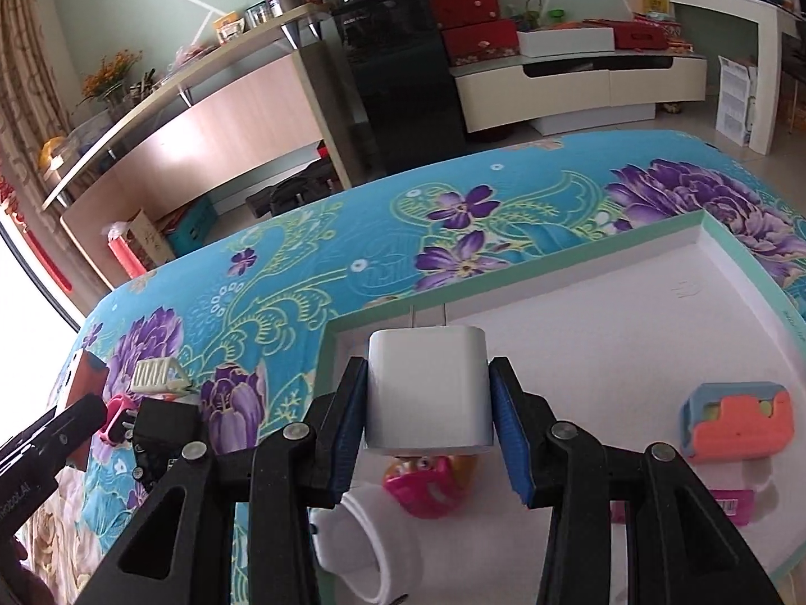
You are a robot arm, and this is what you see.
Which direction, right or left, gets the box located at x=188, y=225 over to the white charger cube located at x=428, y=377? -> right
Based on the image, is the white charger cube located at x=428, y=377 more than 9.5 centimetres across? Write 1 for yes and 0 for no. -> 0
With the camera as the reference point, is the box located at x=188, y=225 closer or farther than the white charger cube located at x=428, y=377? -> farther
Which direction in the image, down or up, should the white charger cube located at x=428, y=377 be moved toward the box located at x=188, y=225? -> up
